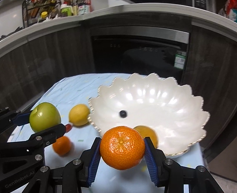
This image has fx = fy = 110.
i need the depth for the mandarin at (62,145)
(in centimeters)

Around 20.5 centimeters.

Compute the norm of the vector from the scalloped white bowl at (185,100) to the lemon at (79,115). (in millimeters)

Around 288 millimeters.

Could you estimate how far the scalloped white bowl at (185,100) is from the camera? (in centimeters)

Around 28.3 centimeters.

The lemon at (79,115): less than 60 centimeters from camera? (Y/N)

Y.

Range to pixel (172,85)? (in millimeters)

Around 327 millimeters.

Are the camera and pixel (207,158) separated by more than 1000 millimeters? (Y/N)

N.

